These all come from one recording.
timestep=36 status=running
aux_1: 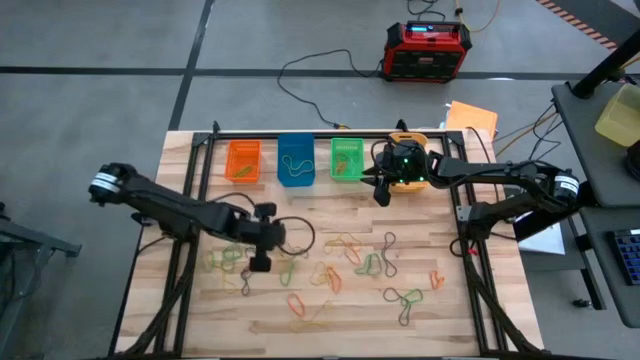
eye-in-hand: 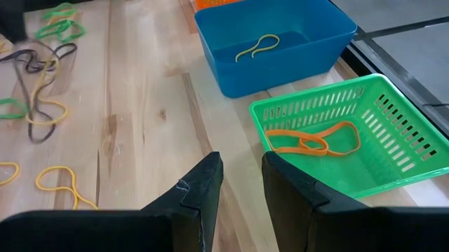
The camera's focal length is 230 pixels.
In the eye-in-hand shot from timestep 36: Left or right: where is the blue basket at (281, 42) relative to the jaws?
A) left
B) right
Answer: B
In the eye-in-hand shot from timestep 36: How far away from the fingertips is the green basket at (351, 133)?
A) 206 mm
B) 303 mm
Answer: A
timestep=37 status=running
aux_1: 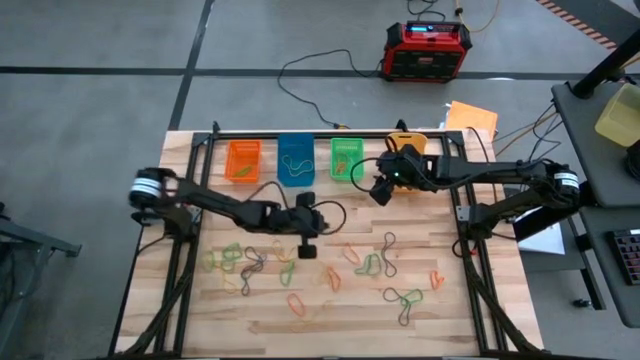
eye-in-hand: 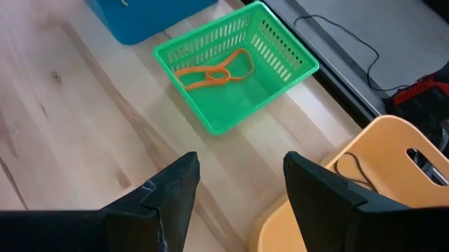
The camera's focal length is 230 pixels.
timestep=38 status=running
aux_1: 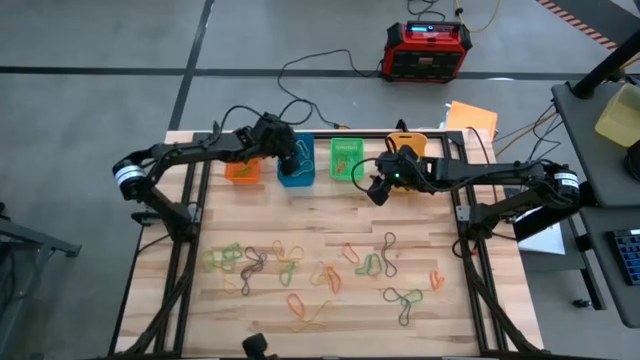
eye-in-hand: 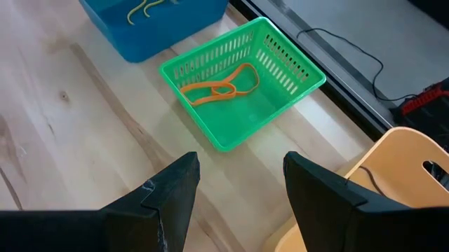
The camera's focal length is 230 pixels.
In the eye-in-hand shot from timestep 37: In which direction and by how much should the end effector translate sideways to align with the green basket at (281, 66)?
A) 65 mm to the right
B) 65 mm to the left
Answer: A
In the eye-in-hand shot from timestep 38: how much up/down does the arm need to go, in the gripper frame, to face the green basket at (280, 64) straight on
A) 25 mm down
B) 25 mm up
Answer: B
